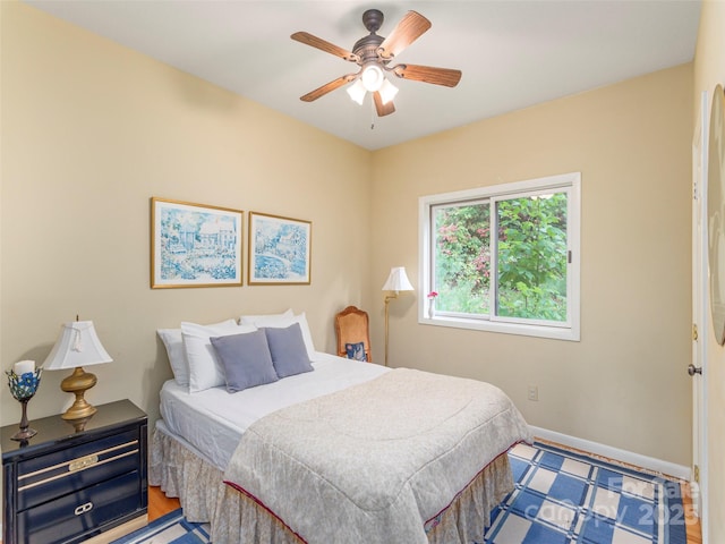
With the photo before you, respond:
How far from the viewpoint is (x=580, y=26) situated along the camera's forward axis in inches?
82.8

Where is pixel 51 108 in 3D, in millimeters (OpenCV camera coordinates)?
(-1768, -931, 2086)

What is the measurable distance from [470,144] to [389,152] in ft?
3.26

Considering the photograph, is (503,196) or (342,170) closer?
(503,196)

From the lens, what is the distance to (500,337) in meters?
3.29

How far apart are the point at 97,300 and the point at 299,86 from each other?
2044mm

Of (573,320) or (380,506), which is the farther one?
(573,320)

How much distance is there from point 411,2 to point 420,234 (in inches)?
86.1

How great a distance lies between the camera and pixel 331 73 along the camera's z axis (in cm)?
261

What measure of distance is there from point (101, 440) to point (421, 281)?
9.40 feet

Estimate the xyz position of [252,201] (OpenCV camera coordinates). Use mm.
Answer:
(-934, -599, 3102)

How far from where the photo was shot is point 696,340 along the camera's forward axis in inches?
82.7

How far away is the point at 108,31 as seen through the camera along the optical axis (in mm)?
2211

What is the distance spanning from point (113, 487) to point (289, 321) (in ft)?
4.92

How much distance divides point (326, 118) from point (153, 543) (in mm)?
3291

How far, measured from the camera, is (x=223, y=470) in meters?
1.85

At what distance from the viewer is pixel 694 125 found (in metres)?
2.32

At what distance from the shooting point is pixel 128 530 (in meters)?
1.98

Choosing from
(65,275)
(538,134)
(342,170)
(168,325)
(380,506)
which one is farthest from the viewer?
(342,170)

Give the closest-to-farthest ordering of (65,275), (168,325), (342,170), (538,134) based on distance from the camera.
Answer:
(65,275) → (168,325) → (538,134) → (342,170)

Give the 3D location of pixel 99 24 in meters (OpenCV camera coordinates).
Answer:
(-1.54, -1.45, 2.15)

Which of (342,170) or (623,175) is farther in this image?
(342,170)

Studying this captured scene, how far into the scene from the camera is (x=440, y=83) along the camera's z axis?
205 cm
